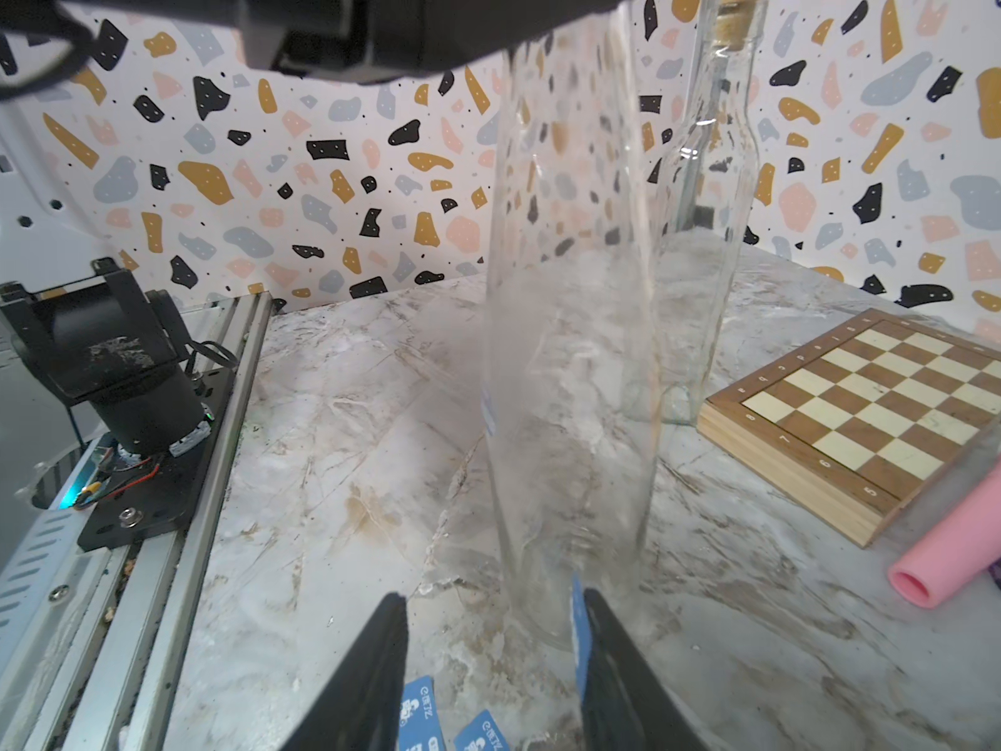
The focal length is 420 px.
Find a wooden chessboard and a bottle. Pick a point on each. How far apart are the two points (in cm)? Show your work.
Wooden chessboard: pixel (848, 420), depth ≈ 29.6 cm
Bottle: pixel (711, 163), depth ≈ 25.1 cm
Gap in the image plane ≈ 19.1 cm
Depth gap = 29.6 - 25.1 = 4.5 cm
Total distance = √(gap in the image plane² + depth gap²) = √(19.1² + 4.5²) = 19.6 cm
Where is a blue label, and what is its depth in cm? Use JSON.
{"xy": [415, 723], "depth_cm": 20.2}
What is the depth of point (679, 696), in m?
0.203
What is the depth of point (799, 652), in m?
0.214
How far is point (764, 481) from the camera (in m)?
0.297
